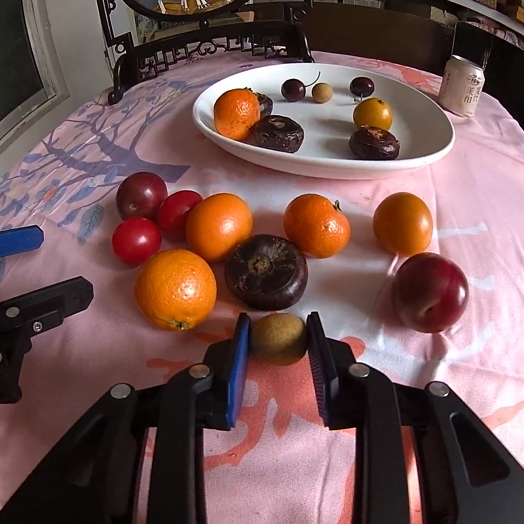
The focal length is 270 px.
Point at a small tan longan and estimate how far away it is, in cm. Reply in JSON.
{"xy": [279, 338], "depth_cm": 10.6}
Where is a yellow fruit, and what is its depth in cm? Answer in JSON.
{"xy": [372, 114], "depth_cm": 19.9}
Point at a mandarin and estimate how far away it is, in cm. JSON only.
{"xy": [237, 114], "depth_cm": 18.6}
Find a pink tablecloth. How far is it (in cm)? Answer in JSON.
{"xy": [500, 196], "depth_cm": 18.2}
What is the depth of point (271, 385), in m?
0.11
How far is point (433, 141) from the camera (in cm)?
19.7
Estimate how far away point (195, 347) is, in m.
0.12
